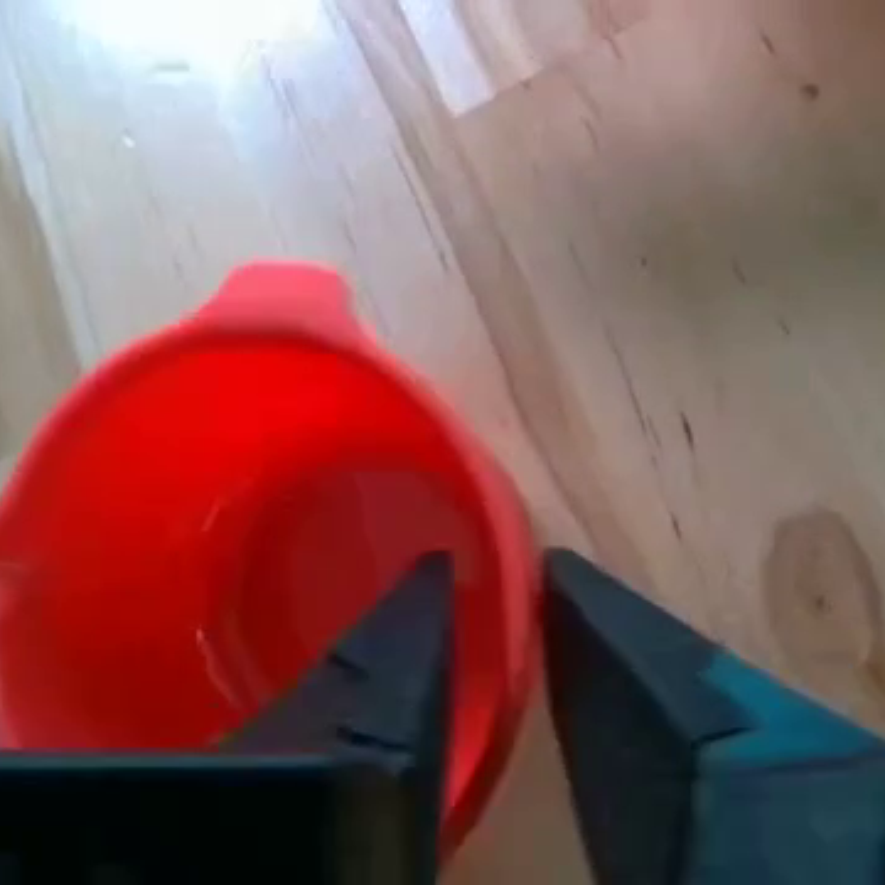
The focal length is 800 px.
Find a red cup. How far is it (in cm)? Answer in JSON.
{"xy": [249, 468], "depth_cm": 13.5}
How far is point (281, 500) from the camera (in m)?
0.14
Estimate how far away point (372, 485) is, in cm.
14.1
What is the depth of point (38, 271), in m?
0.18
